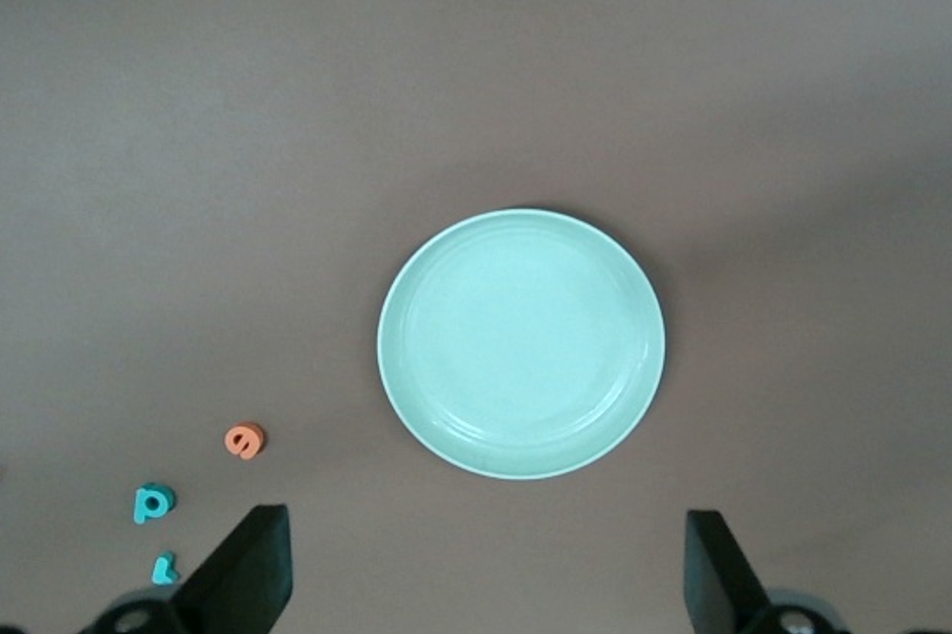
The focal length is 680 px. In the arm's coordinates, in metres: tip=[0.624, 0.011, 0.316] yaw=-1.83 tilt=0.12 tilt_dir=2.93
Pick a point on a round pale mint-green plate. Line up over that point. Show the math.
Round pale mint-green plate: pixel (521, 347)
Spot straight below the gripper: (515, 261)
Error right in the image ≈ 0.003 m
Error up in the image ≈ -0.063 m
Image right, in the arm's axes = (cos(yaw), sin(yaw)) = (cos(-1.83), sin(-1.83)) = (-0.256, -0.967)
Image up, in the arm's axes = (-sin(yaw), cos(yaw)) = (0.967, -0.256)
Move = error right × image right + error up × image up = 0.003 × (-0.256, -0.967) + (-0.063) × (0.967, -0.256) = (-0.062, 0.013) m
Target = tip + move = (0.624, 0.011) + (-0.062, 0.013) = (0.562, 0.024) m
Distance to move = √((-0.062)² + 0.013²) = 0.063 m
Lined up before moving (within 0.02 m)? 0.063 ≥ 0.02, so no
